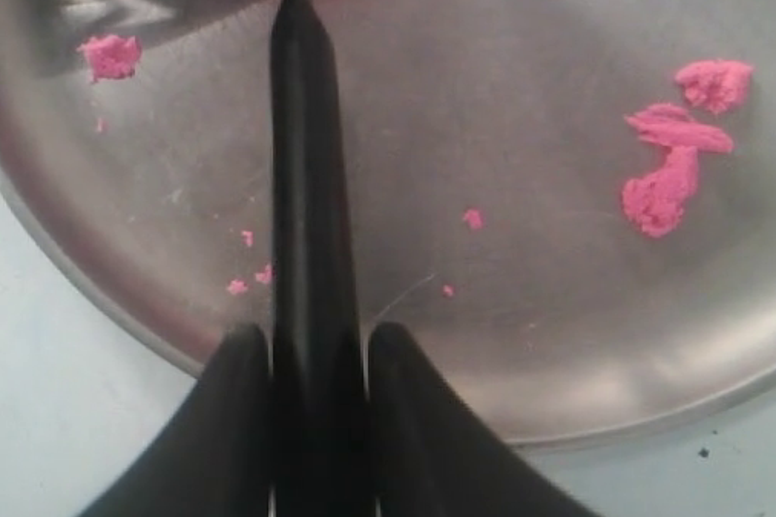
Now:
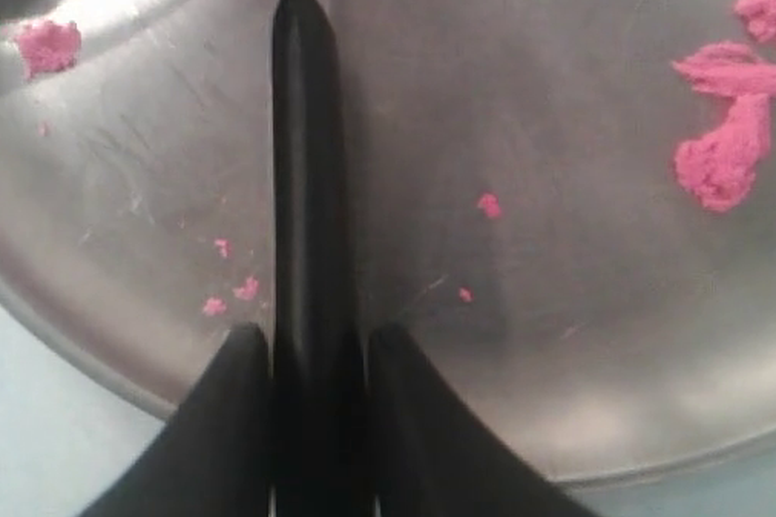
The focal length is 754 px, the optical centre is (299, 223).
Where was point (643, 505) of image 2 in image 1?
[592, 469]
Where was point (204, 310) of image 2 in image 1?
[229, 289]
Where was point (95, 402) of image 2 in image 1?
[128, 365]
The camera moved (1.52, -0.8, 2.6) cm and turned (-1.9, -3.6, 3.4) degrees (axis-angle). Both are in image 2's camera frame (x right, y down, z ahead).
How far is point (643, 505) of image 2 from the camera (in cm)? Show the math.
Same point in image 1: (592, 469)
Lens distortion: small
Corrected for the turn = (592, 469) rotated by (1.9, 3.6, -3.4) degrees = (658, 429)
Disparity in y = 429 − 505 = -76 px
Pixels from centre = 429 − 223 = 206 px
Depth = (focal length × move down − pixels from centre × move ahead) ÷ disparity = (754 × (-0.8) − 206 × 2.6) ÷ (-76) = (-603.2 − 535.6) ÷ (-76) = -1138.8 ÷ (-76) = 15.0 cm
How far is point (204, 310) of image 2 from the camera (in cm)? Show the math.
Same point in image 1: (229, 289)
Lens distortion: small
Corrected for the turn = (229, 289) rotated by (1.9, 3.6, -3.4) degrees = (280, 266)
Disparity in x = 280 − 204 = 76 px
Pixels from centre = 280 − 299 = -19 px
Depth = (focal length × move right − pixels from centre × move ahead) ÷ disparity = (754 × 1.52 − (-19) × 2.6) ÷ 76 = (1146.08 − (-49.4)) ÷ 76 = 1195.48 ÷ 76 = 15.7 cm
